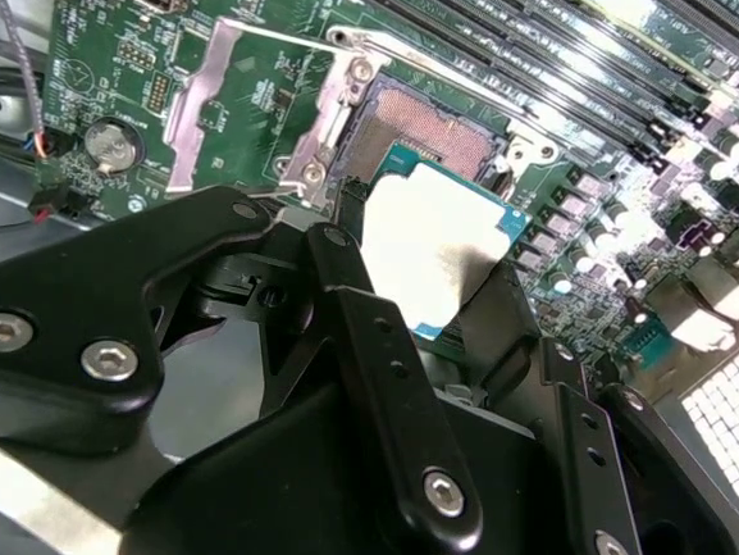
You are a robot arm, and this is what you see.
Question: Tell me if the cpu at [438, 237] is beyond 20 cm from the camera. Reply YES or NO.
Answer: NO

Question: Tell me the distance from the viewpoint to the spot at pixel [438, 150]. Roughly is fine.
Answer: 21 cm

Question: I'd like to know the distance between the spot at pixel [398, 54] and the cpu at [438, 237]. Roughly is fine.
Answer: 8 cm

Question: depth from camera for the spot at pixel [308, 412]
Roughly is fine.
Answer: 7 cm

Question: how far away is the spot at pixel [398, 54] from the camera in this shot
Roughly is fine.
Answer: 19 cm

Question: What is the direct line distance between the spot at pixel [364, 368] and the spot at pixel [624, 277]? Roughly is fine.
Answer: 21 cm

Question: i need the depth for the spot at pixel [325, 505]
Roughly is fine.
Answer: 6 cm

